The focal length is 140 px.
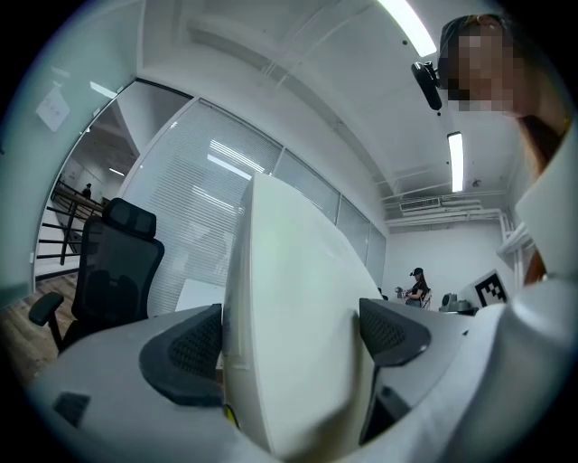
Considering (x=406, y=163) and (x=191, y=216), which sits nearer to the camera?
(x=191, y=216)

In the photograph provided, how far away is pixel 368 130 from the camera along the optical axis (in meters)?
1.72

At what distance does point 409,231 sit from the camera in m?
2.62

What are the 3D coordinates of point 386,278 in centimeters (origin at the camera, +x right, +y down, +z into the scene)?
(217.5, 106.1, 261.3)

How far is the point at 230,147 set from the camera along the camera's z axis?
108.9 cm

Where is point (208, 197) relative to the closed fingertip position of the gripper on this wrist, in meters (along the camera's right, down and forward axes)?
(-0.667, -0.330, 0.860)

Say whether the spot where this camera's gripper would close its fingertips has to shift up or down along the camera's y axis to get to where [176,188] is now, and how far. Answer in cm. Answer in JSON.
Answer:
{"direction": "up", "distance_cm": 38.3}

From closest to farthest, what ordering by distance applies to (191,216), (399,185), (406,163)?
(191,216) → (406,163) → (399,185)

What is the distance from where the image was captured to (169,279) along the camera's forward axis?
0.76 meters

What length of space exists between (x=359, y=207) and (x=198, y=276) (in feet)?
7.99

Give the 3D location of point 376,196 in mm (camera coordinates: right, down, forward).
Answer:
(1896, -790, 2683)

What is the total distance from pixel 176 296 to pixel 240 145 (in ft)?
4.64

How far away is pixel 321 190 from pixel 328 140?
960 millimetres

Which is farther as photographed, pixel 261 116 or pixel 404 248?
pixel 404 248

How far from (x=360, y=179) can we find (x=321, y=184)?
1.20 meters

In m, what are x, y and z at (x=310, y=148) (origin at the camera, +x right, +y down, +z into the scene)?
(0.259, -1.115, 1.639)

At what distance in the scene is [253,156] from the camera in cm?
121.6

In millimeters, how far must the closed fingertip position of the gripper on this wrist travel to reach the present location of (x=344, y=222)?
1978

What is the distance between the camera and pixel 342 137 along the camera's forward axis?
6.851 feet

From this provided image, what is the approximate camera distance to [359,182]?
229.6 centimetres

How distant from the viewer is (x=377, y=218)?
8.552 feet

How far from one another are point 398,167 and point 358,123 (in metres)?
1.21

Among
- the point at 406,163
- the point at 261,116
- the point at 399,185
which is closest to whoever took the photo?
the point at 261,116

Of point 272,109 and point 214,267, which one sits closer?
point 214,267

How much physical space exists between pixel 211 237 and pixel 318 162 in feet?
5.16

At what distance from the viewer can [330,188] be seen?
180.5cm

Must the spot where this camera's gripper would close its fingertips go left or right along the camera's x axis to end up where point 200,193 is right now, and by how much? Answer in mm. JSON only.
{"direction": "left", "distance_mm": 716}
